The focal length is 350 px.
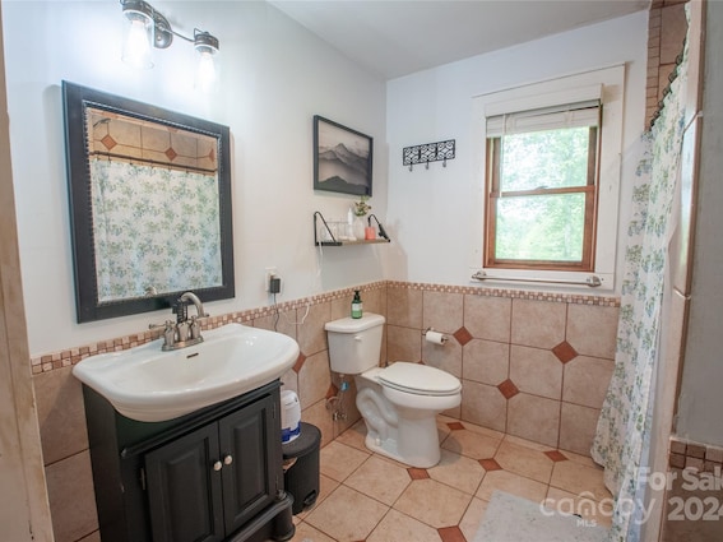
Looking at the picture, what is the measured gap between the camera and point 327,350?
7.11 ft

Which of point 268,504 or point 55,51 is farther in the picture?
point 268,504

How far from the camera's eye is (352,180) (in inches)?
91.6

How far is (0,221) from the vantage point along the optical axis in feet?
1.18

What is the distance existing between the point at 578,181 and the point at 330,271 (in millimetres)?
1548

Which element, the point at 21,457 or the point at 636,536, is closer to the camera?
the point at 21,457

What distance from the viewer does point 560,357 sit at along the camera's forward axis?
213 centimetres

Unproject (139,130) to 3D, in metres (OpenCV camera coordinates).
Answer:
(-0.81, -0.51, 1.27)

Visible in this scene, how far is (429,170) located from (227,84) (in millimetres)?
1429

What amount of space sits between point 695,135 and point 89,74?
157cm

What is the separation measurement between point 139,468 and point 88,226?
0.78m

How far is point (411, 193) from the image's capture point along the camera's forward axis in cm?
258

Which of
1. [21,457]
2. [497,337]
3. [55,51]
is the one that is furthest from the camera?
[497,337]

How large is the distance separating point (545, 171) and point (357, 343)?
5.05 feet

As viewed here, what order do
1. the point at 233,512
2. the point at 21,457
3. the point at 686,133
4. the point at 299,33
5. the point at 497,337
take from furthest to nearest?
the point at 497,337 > the point at 299,33 > the point at 233,512 > the point at 686,133 > the point at 21,457

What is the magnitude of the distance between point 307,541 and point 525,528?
97 centimetres

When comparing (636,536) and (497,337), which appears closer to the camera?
(636,536)

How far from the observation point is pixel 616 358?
1895mm

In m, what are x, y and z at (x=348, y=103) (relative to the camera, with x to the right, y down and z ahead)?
(-0.08, -1.09, 2.29)

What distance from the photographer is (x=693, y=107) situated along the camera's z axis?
527 mm

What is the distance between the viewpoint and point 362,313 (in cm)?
234

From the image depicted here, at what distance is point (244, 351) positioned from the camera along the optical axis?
141 cm

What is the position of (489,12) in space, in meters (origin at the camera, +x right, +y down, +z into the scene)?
(0.65, -1.33, 1.81)
